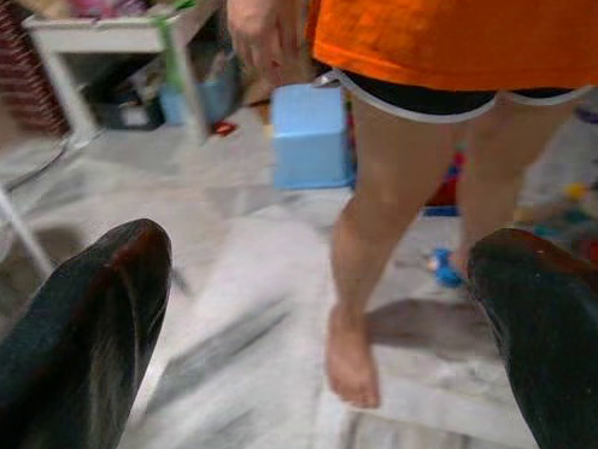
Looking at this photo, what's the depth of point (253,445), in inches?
Approx. 33.4 in
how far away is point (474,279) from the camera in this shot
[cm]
Approx. 10.4 cm
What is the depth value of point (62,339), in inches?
Approx. 2.4 in
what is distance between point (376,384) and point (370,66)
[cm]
Approx. 62.1 cm
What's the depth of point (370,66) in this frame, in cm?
Approx. 46.7 cm
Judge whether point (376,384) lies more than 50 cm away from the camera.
Yes
